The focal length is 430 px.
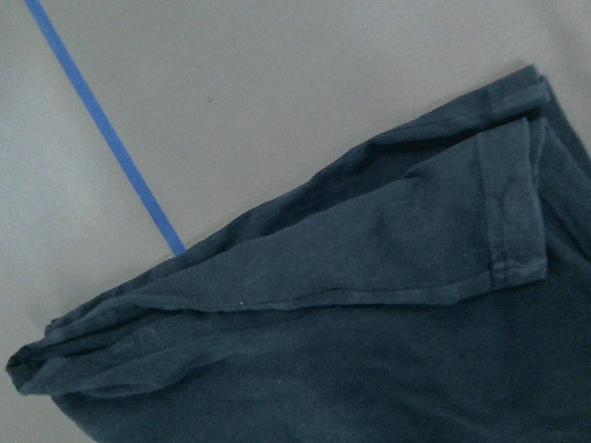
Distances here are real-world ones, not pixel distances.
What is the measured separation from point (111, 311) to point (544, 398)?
0.834 feet

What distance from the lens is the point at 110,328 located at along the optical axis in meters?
0.279

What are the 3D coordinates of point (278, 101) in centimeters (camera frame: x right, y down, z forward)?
(-1.0, -6.8, 24.3)

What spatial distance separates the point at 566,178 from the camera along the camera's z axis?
0.659 ft

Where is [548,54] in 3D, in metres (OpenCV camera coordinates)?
(0.120, -0.079, 0.204)

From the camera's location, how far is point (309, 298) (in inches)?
9.28

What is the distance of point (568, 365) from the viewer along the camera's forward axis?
0.210 m

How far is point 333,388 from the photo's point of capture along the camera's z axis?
9.69 inches

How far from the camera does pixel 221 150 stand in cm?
25.9

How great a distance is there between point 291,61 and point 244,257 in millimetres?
115

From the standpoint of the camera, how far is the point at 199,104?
257 mm

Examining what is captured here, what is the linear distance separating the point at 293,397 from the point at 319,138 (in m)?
0.153

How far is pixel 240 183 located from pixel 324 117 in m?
0.064

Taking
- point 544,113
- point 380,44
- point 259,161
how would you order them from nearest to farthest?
1. point 544,113
2. point 380,44
3. point 259,161

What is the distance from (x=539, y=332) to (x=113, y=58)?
0.290m

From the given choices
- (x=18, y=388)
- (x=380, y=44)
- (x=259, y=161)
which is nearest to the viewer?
(x=380, y=44)

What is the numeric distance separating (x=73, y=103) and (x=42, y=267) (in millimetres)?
123

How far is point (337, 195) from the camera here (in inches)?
9.22

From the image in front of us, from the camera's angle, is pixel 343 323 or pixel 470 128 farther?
pixel 343 323

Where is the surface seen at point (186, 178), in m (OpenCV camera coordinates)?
(-0.069, -0.026, 0.268)

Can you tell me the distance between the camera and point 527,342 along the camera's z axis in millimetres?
215

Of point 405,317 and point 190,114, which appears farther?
point 190,114

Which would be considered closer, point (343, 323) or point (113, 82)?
point (343, 323)
